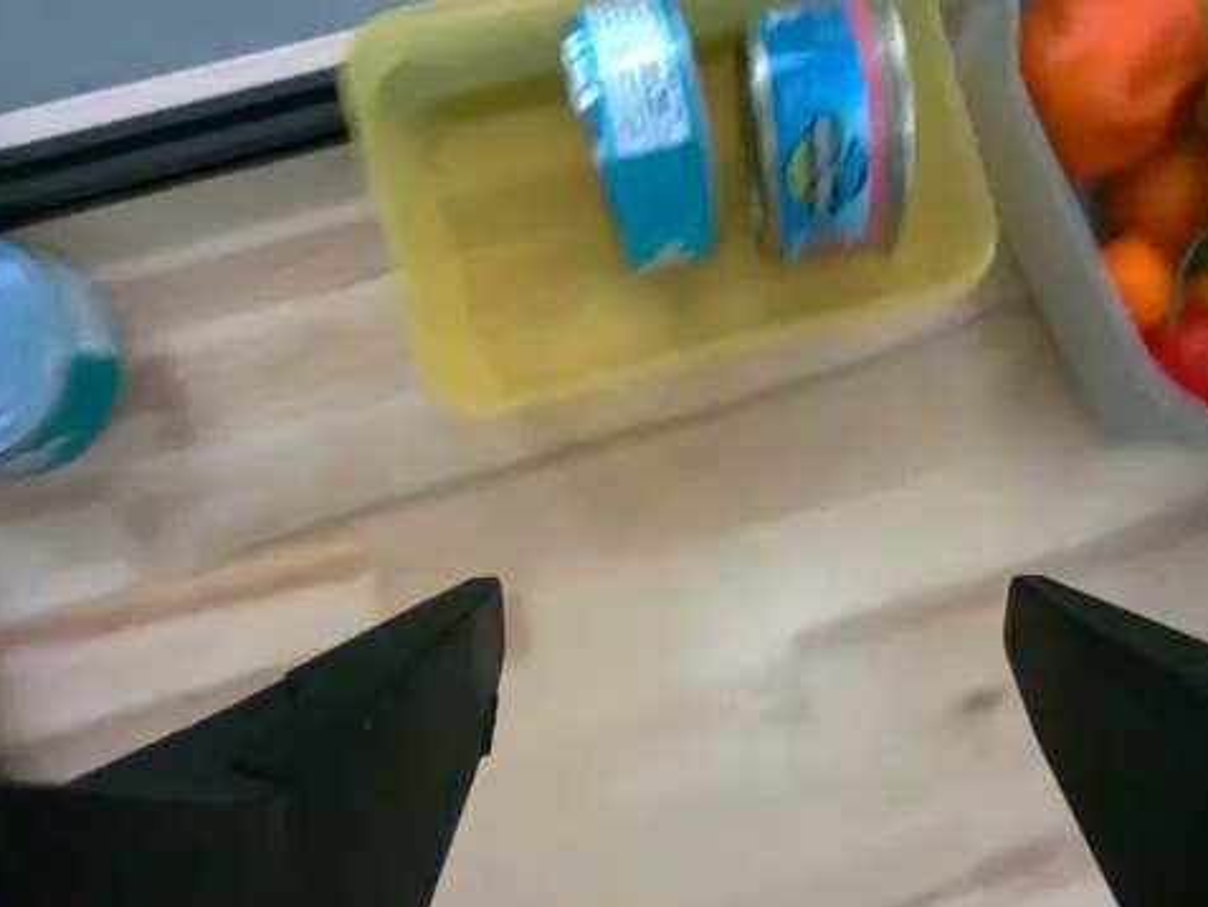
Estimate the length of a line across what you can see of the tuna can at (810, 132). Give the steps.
Real span ≈ 4.9 cm
Edges: (747, 139), (914, 121)
Span in pixels = sqrt((914 - 747)^2 + (139 - 121)^2) = 168 px
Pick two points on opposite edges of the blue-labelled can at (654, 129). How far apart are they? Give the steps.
Real span ≈ 3.2 cm
Edges: (594, 143), (705, 119)
Span in pixels = sqrt((705 - 594)^2 + (143 - 119)^2) = 114 px
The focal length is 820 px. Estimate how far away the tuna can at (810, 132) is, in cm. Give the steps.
Depth = focal length * real span / span in pixels = 820 * 4.9 / 168 = 23.9 cm
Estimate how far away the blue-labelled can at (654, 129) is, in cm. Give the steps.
Depth = focal length * real span / span in pixels = 820 * 3.2 / 114 = 23.0 cm
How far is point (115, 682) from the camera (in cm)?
30.4
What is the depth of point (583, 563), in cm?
31.4
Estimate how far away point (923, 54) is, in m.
0.26
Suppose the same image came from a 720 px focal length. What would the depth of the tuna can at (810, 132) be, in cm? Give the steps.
Depth = focal length * real span / span in pixels = 720 * 4.9 / 168 = 21.0 cm
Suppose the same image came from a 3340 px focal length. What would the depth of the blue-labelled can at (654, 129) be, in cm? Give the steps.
Depth = focal length * real span / span in pixels = 3340 * 3.2 / 114 = 93.8 cm
